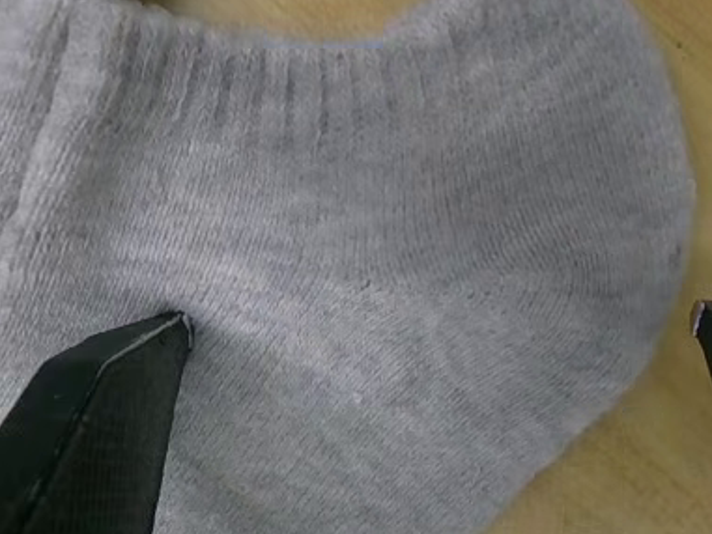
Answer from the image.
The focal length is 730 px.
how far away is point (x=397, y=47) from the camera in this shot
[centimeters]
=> Somewhere near 9.4 centimeters.
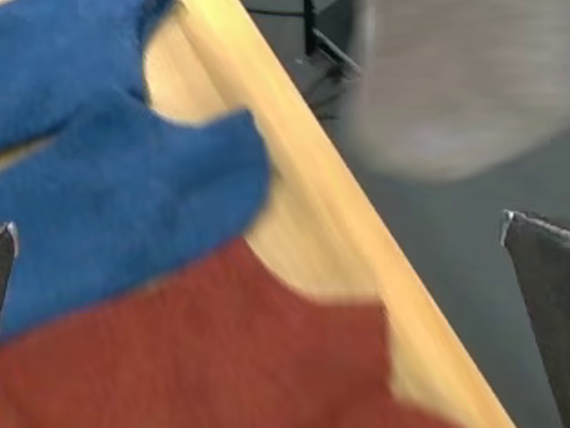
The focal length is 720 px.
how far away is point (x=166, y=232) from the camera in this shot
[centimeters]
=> Somewhere near 29.2 centimeters.
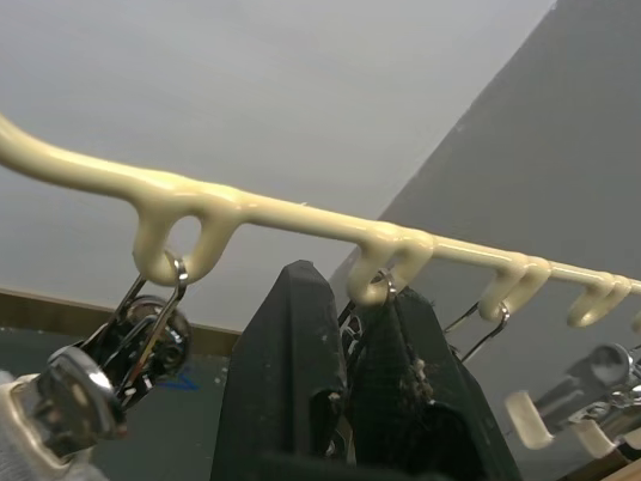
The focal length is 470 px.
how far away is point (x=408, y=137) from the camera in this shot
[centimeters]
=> Somewhere near 82.7 centimeters.
